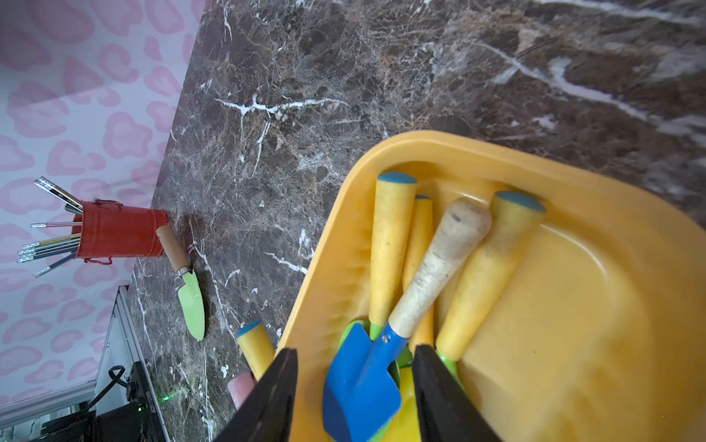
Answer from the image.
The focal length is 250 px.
Judged by distance to the camera, the yellow handle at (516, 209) versus the blue shovel is closer.
In image terms, the vertical direction the yellow handle must move to reach the blue shovel is down.
To avoid the yellow handle, the gripper should sidestep left.
The yellow handle lies, in relation to the blue shovel, on the right side of it in the image.
